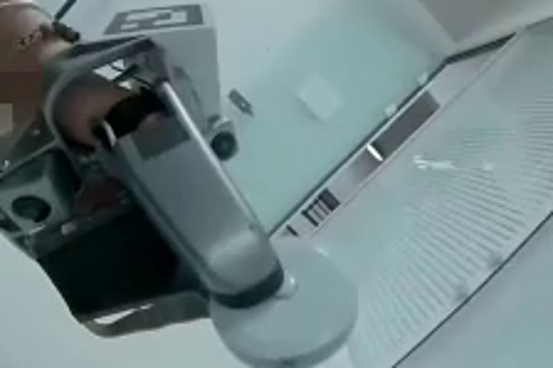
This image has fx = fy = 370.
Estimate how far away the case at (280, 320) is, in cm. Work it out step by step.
True size ≈ 4.6 cm
Opposite edges: (240, 359), (337, 266)
Apparent size = sqrt((337 - 240)^2 + (359 - 266)^2) = 134 px
Depth = focal length * true size / apparent size = 370 * 4.6 / 134 = 12.7 cm
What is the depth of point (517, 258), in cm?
67.4
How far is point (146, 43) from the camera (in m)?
0.159
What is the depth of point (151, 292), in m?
0.176
